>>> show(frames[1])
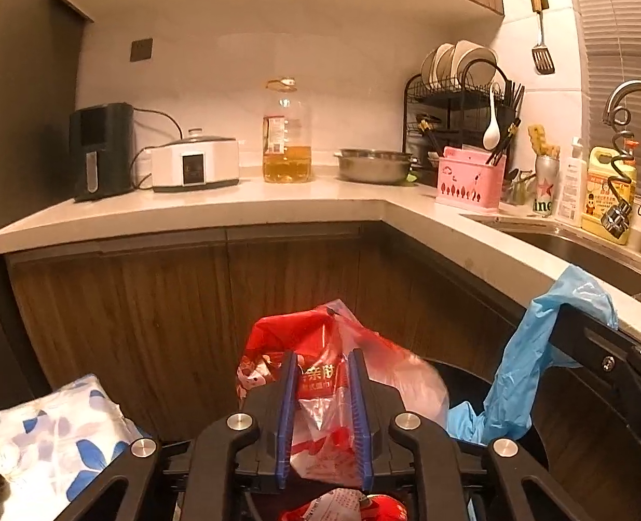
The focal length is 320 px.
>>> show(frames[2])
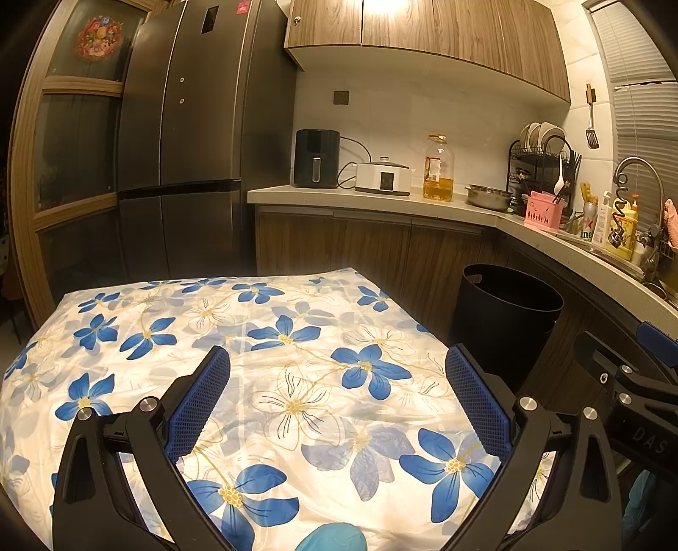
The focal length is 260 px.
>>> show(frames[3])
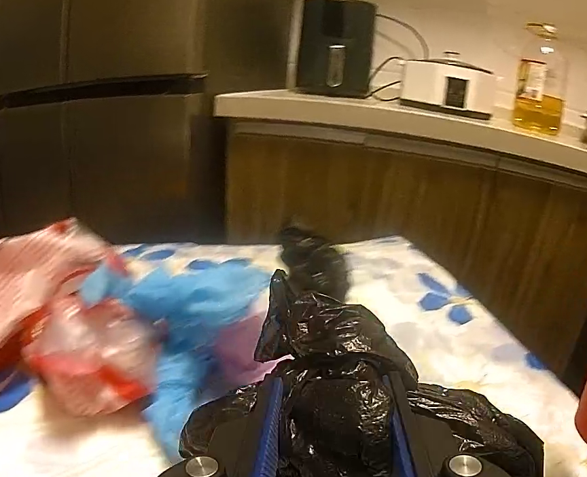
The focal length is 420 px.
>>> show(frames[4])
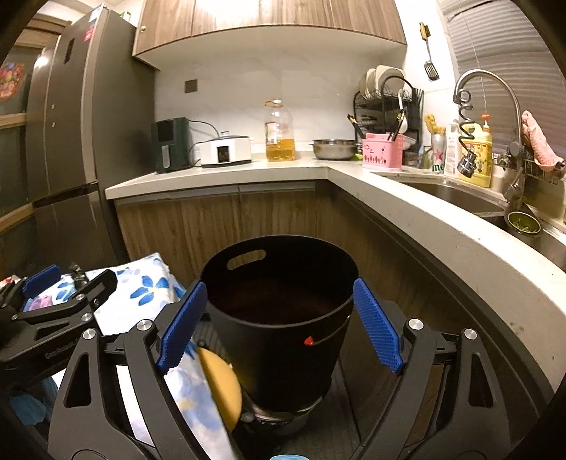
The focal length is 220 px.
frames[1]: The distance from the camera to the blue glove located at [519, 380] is 11.1 centimeters.
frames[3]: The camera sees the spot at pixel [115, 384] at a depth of 22.0 centimeters.
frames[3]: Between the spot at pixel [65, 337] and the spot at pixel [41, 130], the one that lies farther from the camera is the spot at pixel [41, 130].
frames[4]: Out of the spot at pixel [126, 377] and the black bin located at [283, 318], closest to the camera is the spot at pixel [126, 377].
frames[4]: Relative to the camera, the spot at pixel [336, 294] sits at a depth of 34.4 centimeters.
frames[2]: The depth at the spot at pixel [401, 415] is 24.6 centimeters.
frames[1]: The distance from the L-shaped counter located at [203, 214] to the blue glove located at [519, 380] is 60.4 centimeters.
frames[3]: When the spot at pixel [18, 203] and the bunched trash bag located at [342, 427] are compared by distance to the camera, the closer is the bunched trash bag located at [342, 427].
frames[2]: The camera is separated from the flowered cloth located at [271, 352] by 31.9 centimeters.
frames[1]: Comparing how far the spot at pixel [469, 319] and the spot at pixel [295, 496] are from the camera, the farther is the spot at pixel [469, 319].
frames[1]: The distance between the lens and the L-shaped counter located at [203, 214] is 60.4 centimeters.
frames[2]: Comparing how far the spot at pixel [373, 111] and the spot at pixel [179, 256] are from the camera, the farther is the spot at pixel [373, 111].
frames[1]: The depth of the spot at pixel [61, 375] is 63.4 centimeters.
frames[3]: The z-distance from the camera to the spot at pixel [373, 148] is 87.7 centimeters.
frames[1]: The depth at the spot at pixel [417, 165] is 115.2 centimeters.
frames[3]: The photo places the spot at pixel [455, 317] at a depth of 40.0 centimeters.
